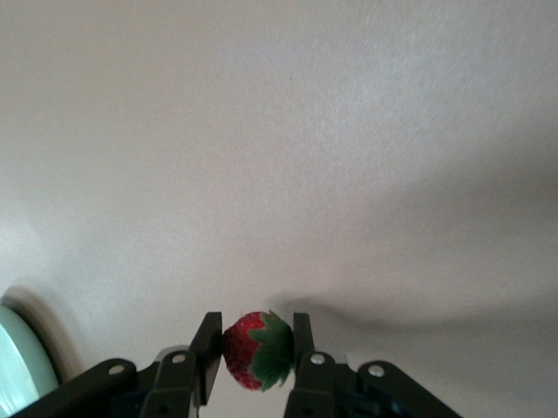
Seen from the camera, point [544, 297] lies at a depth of 11.9 cm.
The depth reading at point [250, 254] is 18.5 cm.
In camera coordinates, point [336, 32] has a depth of 13.8 cm.
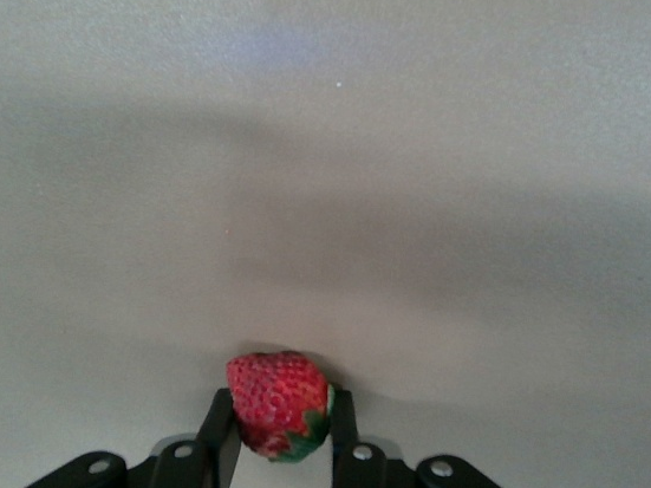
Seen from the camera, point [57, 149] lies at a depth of 14.0 cm.
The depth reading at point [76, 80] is 13.4 cm.
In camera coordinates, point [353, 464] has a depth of 11.2 cm.
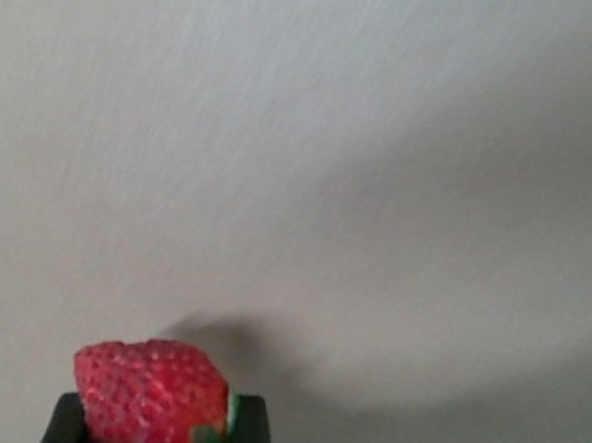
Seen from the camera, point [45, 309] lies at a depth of 18.8 cm.
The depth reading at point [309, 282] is 16.5 cm.
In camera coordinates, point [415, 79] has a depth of 14.8 cm.
